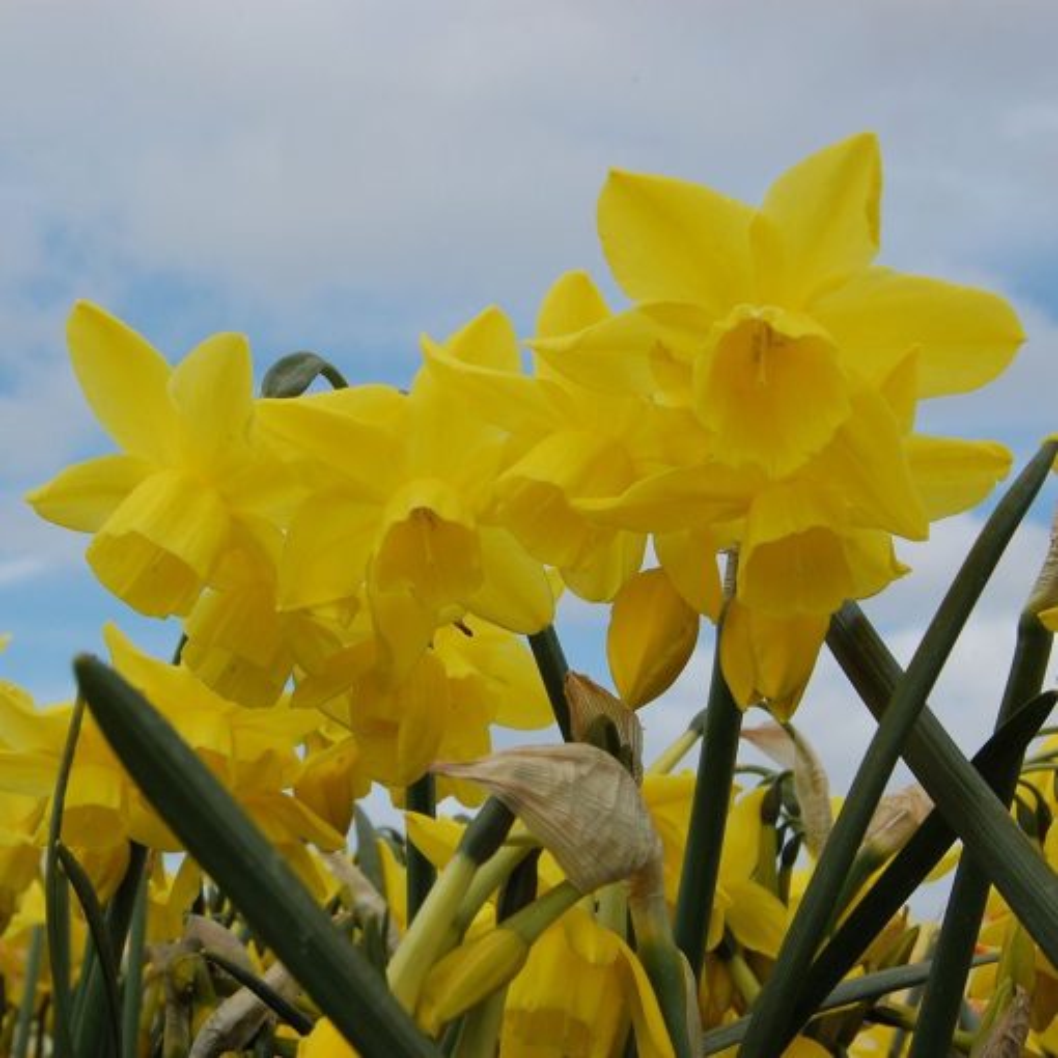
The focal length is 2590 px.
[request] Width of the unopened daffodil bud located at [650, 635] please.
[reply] 1.3 cm
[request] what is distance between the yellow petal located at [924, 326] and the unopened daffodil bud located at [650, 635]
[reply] 6.1 cm
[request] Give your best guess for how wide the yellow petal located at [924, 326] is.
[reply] 1.7 cm
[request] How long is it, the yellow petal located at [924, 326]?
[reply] 3.0 cm
